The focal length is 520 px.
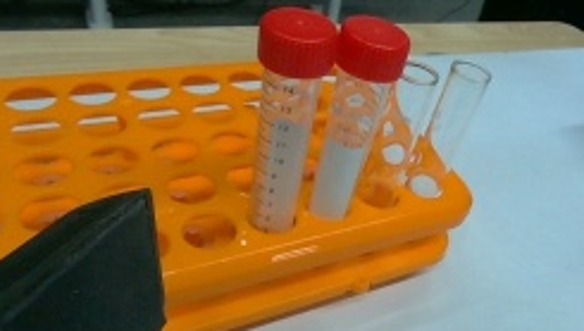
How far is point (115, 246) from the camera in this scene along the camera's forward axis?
0.077 metres

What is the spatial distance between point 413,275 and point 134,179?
5.06 inches

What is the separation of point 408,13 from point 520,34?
65.53 inches

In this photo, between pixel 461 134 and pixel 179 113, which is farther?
pixel 179 113

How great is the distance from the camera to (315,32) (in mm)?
137

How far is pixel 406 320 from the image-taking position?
0.707ft

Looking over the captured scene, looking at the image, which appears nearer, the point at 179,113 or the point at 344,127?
the point at 344,127

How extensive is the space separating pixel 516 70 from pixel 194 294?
0.361 m

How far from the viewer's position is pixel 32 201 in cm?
18.3

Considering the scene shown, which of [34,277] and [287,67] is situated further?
[287,67]

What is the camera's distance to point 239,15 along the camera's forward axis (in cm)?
187.5

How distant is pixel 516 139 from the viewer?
341 mm

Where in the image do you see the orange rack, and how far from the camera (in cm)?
(239,267), 17.4 cm

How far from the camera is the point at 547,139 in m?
0.346

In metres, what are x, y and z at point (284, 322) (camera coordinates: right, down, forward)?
(-0.002, 0.064, 0.209)

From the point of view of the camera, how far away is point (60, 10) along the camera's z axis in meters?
1.735

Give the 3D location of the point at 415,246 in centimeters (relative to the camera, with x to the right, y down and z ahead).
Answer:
(5.4, 3.5, 21.7)

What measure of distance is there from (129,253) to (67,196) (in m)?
0.117
